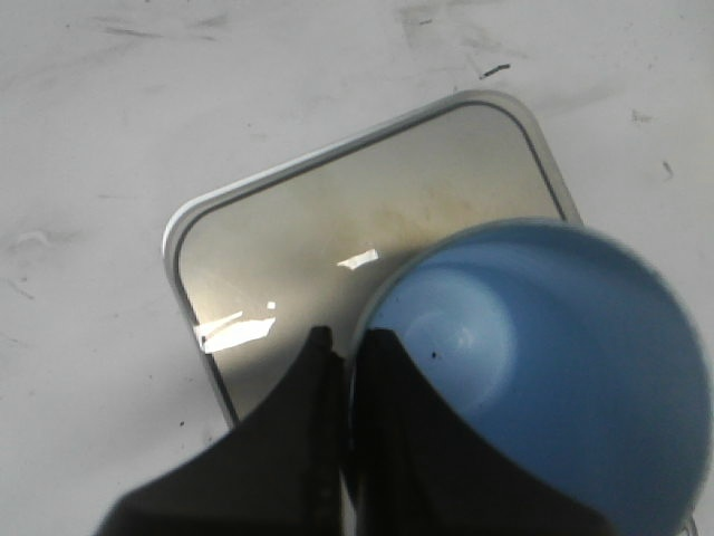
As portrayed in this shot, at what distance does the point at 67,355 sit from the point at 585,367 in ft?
0.61

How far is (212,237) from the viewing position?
0.18 metres

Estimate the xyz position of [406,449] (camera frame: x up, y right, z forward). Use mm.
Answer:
(-28, 7, 74)

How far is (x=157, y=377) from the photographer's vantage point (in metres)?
0.22

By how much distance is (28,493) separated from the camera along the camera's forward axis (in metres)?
0.21

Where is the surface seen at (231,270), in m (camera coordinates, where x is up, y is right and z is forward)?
(-0.009, -0.043, 0.184)

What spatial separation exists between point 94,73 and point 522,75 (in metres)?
0.18

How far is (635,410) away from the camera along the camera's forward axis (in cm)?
14.9

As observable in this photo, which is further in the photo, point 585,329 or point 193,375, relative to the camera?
point 193,375

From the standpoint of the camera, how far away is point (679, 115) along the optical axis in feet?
0.81

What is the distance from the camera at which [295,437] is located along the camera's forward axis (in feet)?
0.25

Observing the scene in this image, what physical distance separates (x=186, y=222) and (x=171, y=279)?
20mm

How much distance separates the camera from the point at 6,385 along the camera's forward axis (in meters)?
0.21

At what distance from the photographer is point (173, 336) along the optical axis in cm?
21.8

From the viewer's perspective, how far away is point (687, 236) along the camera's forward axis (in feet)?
0.79

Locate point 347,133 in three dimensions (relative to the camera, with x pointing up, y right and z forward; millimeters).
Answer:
(46, -4, 230)

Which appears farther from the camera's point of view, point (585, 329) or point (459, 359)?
point (459, 359)

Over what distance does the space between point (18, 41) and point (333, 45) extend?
0.13 meters

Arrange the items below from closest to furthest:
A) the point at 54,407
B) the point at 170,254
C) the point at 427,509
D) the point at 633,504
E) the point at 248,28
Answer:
the point at 427,509
the point at 633,504
the point at 170,254
the point at 54,407
the point at 248,28

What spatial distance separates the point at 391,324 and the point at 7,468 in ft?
0.51

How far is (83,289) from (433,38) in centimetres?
17.8

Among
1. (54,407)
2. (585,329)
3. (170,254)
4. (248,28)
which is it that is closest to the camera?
(585,329)

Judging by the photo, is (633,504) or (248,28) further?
(248,28)
